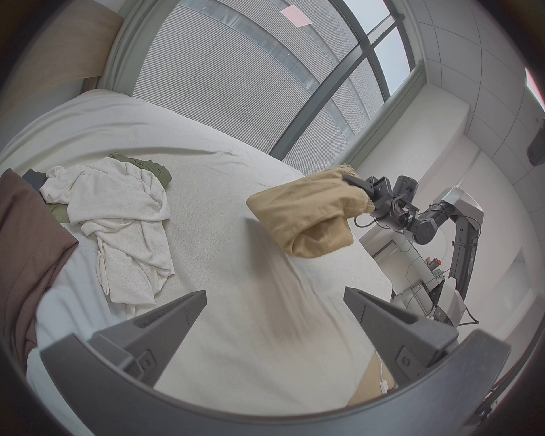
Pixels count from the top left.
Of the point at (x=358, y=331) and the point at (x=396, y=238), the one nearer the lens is the point at (x=358, y=331).
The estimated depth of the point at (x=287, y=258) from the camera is 39 cm.
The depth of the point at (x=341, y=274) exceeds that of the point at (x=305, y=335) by 27 cm.
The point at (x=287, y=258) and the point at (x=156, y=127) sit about 71 cm from each other.
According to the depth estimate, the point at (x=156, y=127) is 44 cm from the camera.
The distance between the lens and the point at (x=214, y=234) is 30 cm.
